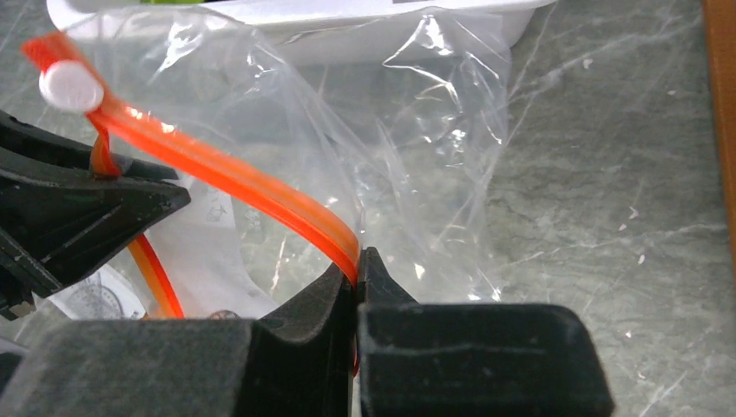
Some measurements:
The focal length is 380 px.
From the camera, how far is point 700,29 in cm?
approximately 33.7 cm
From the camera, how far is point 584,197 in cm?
approximately 34.6 cm
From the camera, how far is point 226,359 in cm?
approximately 3.2 cm
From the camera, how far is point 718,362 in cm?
approximately 31.4 cm
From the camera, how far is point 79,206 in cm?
approximately 18.6 cm
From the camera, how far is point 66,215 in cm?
approximately 18.4 cm
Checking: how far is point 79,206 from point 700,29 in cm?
approximately 49.4 cm
